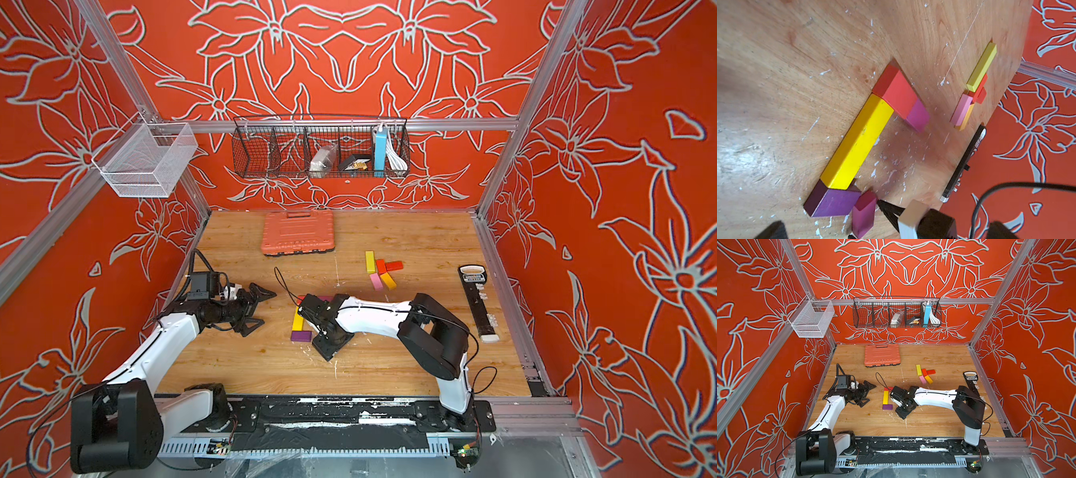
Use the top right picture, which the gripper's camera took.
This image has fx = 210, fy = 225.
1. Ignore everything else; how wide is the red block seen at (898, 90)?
Maybe 3 centimetres.
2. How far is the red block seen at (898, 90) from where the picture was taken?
It's about 20 centimetres away.
